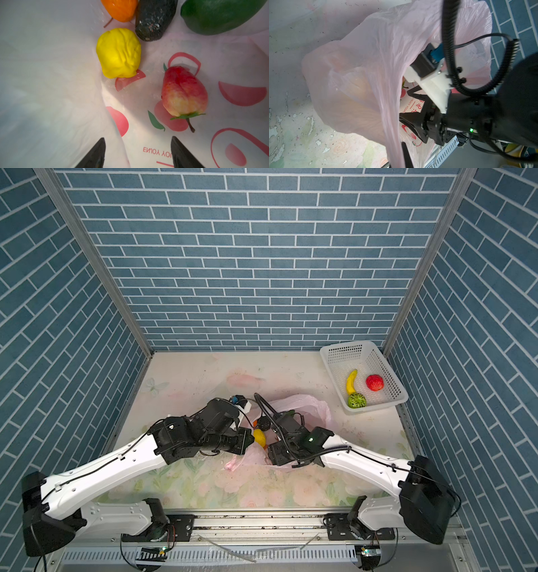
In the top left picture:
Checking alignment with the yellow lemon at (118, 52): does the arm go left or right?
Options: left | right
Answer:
left
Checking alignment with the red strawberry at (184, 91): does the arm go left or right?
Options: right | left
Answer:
right
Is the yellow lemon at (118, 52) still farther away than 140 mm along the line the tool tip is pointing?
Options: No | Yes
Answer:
No
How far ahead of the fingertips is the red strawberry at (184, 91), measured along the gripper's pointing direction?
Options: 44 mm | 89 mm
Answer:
44 mm
